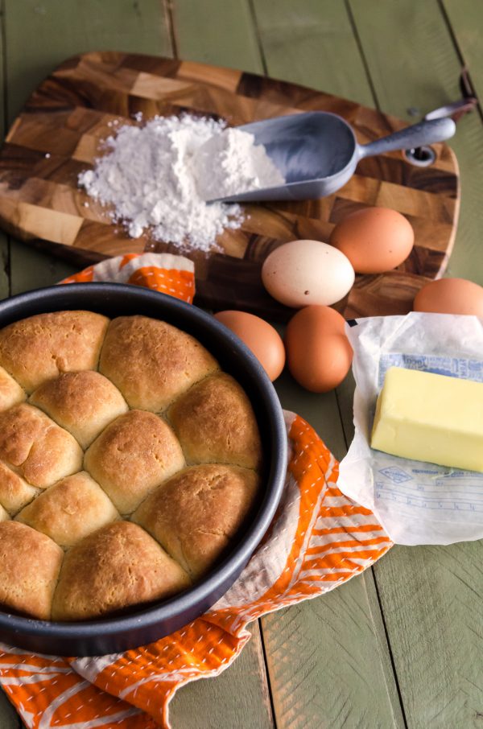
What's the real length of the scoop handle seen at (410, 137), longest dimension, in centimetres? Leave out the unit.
6.7
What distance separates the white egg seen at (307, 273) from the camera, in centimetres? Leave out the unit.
69.2
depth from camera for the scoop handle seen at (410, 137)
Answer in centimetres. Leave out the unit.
75.7
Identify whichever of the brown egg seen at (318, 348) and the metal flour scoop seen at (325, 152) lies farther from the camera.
metal flour scoop
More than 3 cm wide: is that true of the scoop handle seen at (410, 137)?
no
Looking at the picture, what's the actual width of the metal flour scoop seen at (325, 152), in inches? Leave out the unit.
2.2
